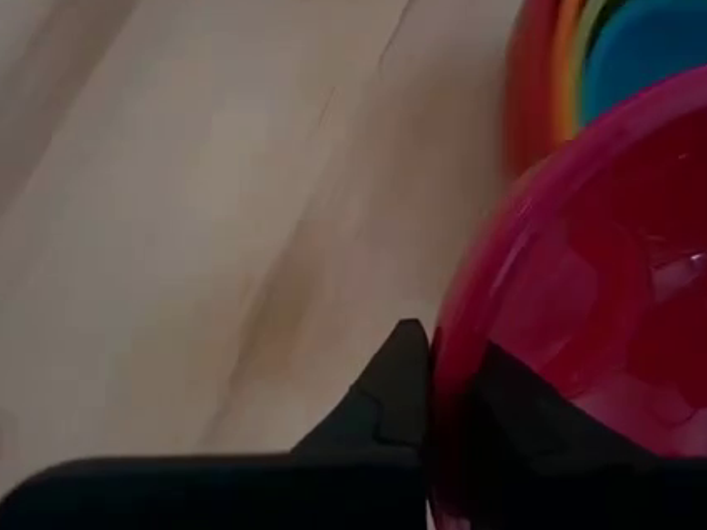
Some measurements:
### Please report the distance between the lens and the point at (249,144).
The point at (249,144) sits about 10.5 inches away.

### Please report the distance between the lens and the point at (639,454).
The point at (639,454) sits about 2.3 inches away.

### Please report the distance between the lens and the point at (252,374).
The point at (252,374) sits about 10.1 inches away.

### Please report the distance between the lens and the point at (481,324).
The point at (481,324) sits about 3.3 inches away.

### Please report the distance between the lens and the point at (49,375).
The point at (49,375) sits about 9.2 inches away.

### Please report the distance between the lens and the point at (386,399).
The point at (386,399) sits about 2.8 inches away.

